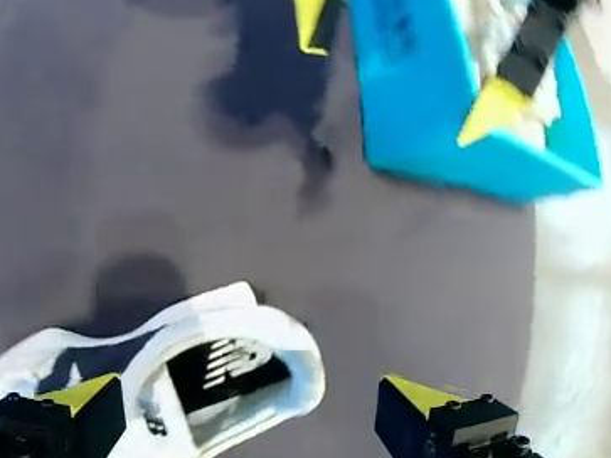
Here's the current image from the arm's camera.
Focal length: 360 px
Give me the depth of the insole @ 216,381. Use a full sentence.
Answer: Judging by eye, the insole @ 216,381 is 22.2 centimeters from the camera.
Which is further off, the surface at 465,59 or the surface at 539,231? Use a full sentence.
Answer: Between the surface at 465,59 and the surface at 539,231, the more distant from the lens is the surface at 539,231.
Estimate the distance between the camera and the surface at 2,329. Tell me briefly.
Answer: The surface at 2,329 sits 18.9 centimeters from the camera.
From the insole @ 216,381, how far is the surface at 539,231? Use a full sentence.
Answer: The vector from the insole @ 216,381 to the surface at 539,231 has a length of 51.3 centimeters.
